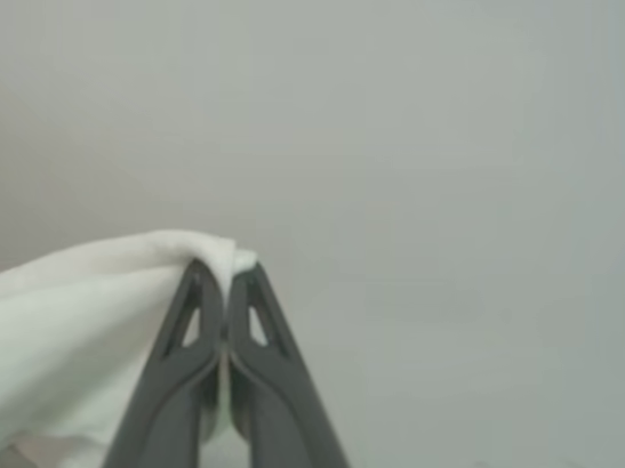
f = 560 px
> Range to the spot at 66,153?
40 cm.
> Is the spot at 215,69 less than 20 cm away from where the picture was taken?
Nope.
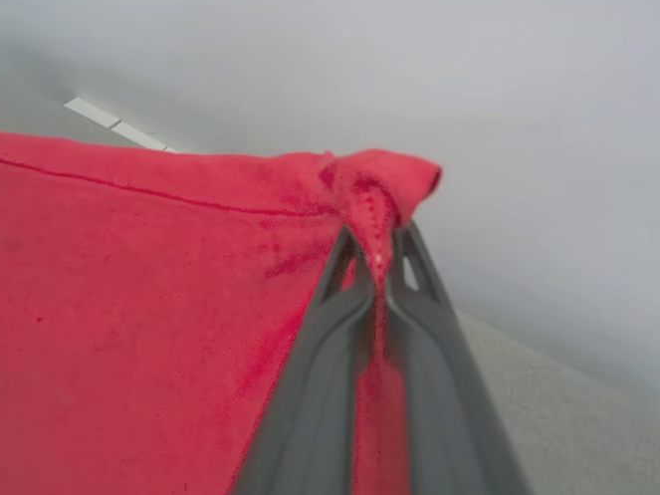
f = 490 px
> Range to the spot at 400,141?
46 cm.
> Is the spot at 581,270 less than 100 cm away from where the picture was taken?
Yep.
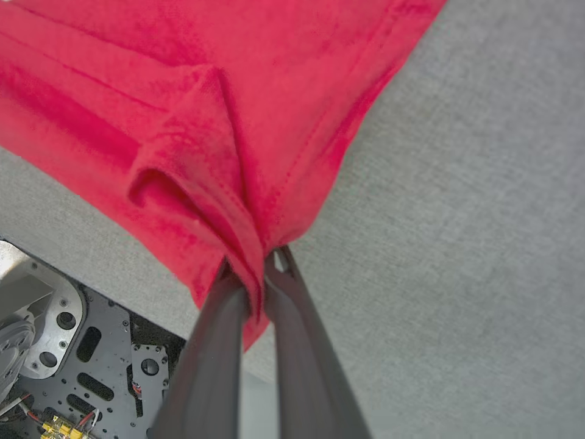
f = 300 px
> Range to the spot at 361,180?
13 cm.
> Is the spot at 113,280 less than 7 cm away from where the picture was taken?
Nope.
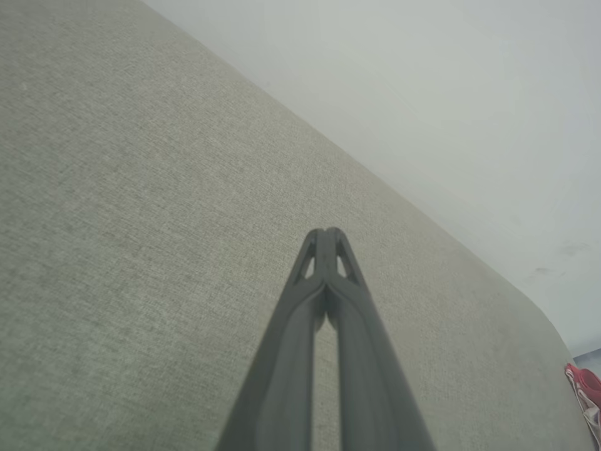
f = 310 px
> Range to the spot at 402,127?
61 cm.
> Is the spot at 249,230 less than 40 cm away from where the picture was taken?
Yep.
